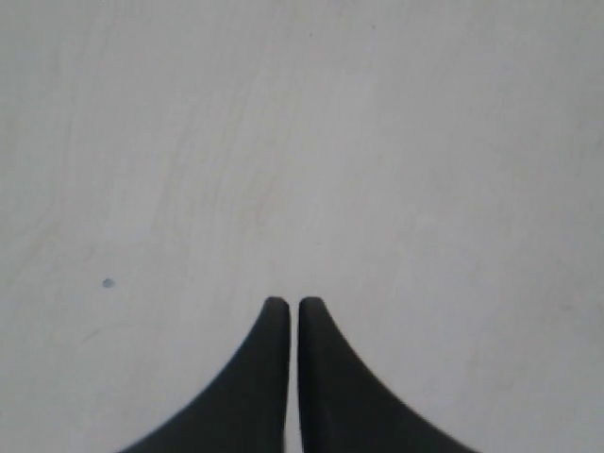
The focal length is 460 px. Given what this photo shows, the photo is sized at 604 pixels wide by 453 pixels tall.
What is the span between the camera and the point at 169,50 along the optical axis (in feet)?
0.63

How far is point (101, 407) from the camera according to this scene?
213 mm

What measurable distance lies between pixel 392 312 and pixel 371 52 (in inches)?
4.79

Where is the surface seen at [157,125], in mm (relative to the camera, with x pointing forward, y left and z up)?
(197, 61, 34)

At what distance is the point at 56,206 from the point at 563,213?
0.768ft

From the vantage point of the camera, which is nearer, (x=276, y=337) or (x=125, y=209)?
(x=276, y=337)

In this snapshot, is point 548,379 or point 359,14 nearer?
point 359,14

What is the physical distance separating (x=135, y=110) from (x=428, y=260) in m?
0.15

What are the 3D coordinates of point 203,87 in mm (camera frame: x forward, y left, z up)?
(197, 41, 51)

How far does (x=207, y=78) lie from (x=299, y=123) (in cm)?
4.3

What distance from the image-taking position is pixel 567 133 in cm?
22.4

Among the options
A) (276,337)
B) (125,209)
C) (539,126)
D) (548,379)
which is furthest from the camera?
(548,379)

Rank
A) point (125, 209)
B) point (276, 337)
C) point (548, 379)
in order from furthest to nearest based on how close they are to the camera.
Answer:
1. point (548, 379)
2. point (125, 209)
3. point (276, 337)

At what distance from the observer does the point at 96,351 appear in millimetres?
209

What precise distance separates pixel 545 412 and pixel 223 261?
0.617ft

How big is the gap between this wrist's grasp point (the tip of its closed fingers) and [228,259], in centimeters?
9.6

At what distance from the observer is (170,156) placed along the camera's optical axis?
0.656 ft

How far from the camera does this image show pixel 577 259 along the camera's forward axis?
23.5 cm

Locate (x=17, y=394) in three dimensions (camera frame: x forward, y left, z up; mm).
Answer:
(207, 125, -83)

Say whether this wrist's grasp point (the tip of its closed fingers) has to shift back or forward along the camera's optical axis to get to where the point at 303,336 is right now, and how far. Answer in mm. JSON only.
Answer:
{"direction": "back", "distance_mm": 25}

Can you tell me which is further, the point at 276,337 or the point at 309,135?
the point at 309,135

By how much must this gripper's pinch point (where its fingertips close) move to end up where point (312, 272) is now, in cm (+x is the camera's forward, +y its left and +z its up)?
(9.7, -0.6, 0.2)

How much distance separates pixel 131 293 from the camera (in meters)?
0.21

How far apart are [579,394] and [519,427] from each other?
0.04 m

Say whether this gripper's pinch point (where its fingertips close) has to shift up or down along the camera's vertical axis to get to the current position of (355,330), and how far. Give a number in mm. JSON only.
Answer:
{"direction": "down", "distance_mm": 28}

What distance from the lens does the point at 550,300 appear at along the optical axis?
237 mm

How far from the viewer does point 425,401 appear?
0.774ft
